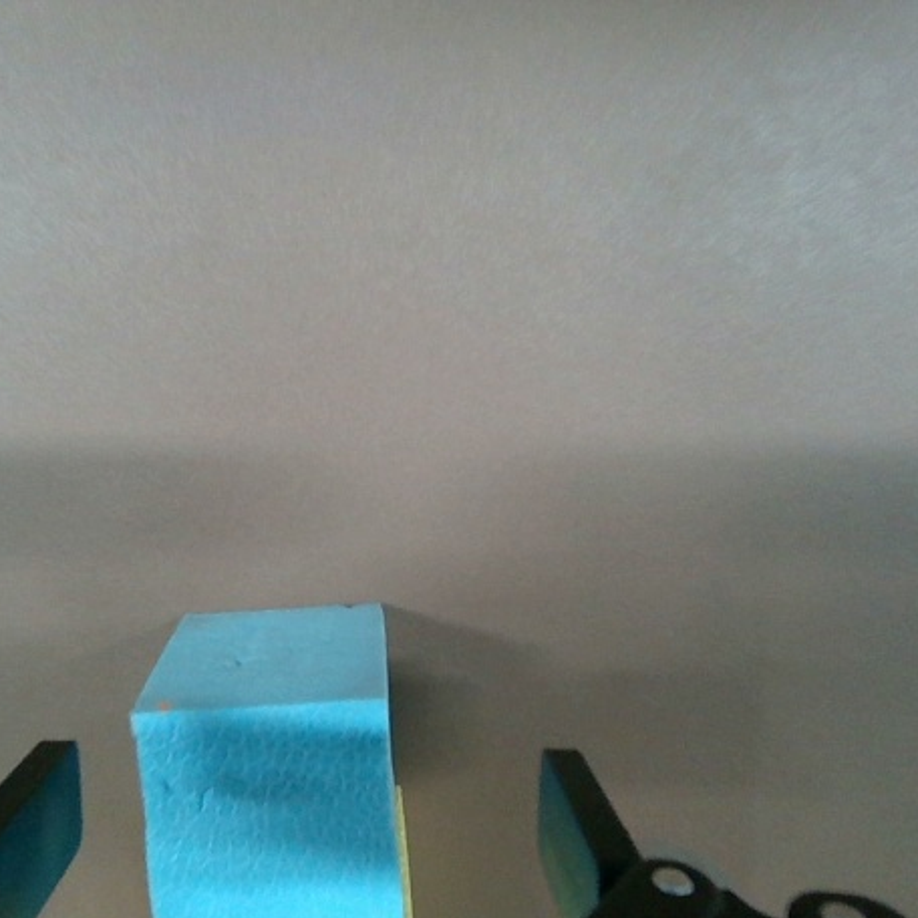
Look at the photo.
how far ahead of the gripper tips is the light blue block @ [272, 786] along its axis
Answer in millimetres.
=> 11 millimetres ahead.
